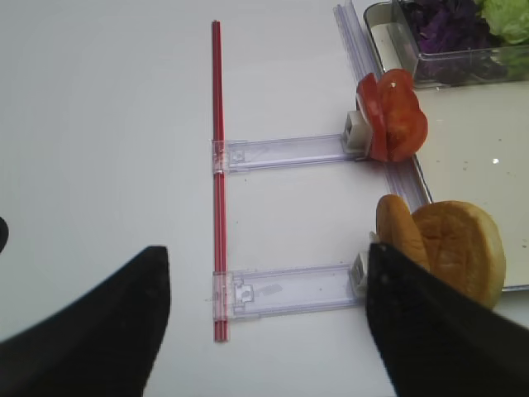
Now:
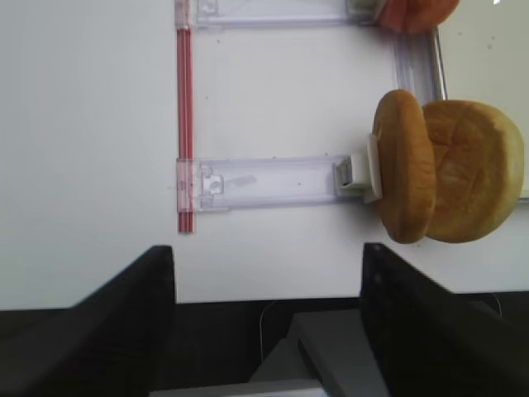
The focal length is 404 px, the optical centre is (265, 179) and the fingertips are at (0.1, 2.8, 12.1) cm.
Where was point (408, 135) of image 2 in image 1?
[397, 221]
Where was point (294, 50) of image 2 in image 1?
[306, 182]
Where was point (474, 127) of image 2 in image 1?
[455, 219]
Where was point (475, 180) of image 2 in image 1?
[466, 262]
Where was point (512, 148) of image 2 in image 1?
[486, 229]
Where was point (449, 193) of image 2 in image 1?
[448, 278]
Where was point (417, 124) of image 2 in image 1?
[403, 212]
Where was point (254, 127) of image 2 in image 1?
[277, 243]
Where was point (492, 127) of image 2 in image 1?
[468, 215]
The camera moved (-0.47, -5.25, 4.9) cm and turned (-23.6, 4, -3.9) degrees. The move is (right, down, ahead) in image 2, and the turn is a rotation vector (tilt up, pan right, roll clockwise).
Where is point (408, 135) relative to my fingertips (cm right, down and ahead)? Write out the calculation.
In image 1: (397, 221)
Lens distortion: small
Without the rotation = (397, 221) rotated by (23.6, -4, 3.9) degrees = (373, 60)
Parallax in y = 60 - 135 = -75 px
Pixels from centre = 60 - 179 = -119 px
Depth = (focal length * move down - pixels from centre * move ahead) / parallax = (404 * (-5.25) - (-119) * 4.9) / (-75) = (-2121 - (-583.1)) / (-75) = -1537.9 / (-75) = 20.5 cm
Right of the camera = (x - centre x) * depth / focal length = (408 - 265) * 20.5 / 404 = 7.3 cm
Down from the camera = (y - centre y) * depth / focal length = (135 - 179) * 20.5 / 404 = -2.2 cm
From the fingertips = (right, down, depth) - fingertips = (7.3, -2.2, 20.5) - (0.1, 2.8, 12.1) = (7.2, -5.0, 8.4) cm
Between the fingers? no
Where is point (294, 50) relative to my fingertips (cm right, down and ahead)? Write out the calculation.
In image 1: (306, 182)
Lens distortion: small
Without the rotation = (306, 182) rotated by (23.6, -4, 3.9) degrees = (285, 9)
Parallax in y = 9 - 50 = -41 px
Pixels from centre = 9 - 179 = -170 px
Depth = (focal length * move down - pixels from centre * move ahead) / parallax = (404 * (-5.25) - (-170) * 4.9) / (-41) = (-2121 - (-833)) / (-41) = -1288 / (-41) = 31.4 cm
Right of the camera = (x - centre x) * depth / focal length = (294 - 265) * 31.4 / 404 = 2.3 cm
Down from the camera = (y - centre y) * depth / focal length = (50 - 179) * 31.4 / 404 = -10.0 cm
From the fingertips = (right, down, depth) - fingertips = (2.3, -10.0, 31.4) - (0.1, 2.8, 12.1) = (2.2, -12.8, 19.3) cm
Between the fingers? no
